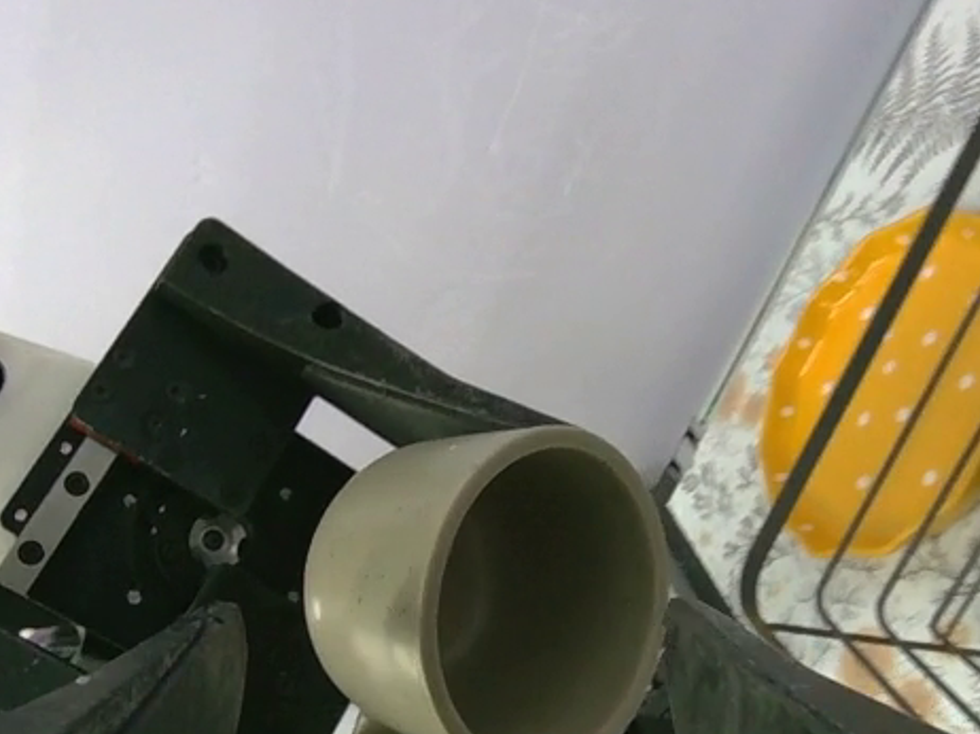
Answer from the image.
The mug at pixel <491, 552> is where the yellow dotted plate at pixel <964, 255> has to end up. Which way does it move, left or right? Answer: left
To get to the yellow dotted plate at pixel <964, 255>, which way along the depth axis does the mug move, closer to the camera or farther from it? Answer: farther
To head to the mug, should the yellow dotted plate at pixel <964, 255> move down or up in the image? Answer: down
